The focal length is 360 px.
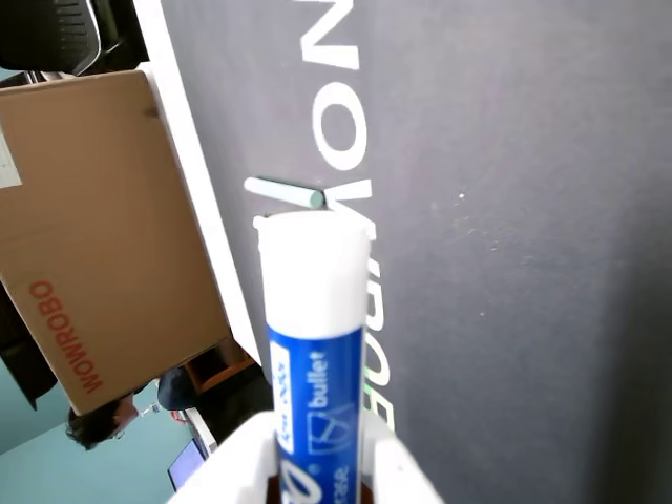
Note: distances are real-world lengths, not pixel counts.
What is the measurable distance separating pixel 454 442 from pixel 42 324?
18.53 inches

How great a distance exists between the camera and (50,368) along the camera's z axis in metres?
0.447

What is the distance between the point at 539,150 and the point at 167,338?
0.545m

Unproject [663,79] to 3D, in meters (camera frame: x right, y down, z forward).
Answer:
(0.073, -0.040, 0.079)

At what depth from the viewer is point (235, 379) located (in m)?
1.677

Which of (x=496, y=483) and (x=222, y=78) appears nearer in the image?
(x=496, y=483)

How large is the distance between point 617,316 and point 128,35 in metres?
1.762

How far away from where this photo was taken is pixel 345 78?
0.509 ft

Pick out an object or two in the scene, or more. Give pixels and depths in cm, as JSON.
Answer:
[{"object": "marker", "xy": [312, 345], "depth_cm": 7.8}, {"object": "cardboard box", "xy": [95, 230], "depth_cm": 43.7}]

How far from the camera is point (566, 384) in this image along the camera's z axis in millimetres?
124

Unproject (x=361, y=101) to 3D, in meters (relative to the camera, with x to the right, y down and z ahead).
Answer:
(0.012, -0.065, 0.153)

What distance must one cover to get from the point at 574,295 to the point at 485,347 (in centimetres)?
4.5

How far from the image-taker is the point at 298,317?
0.253ft

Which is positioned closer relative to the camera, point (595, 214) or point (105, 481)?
point (595, 214)

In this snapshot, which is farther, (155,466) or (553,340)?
(155,466)

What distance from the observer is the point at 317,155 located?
0.625ft

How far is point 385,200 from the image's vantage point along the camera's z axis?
16.2 cm

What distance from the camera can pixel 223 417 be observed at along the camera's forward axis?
67.12 inches
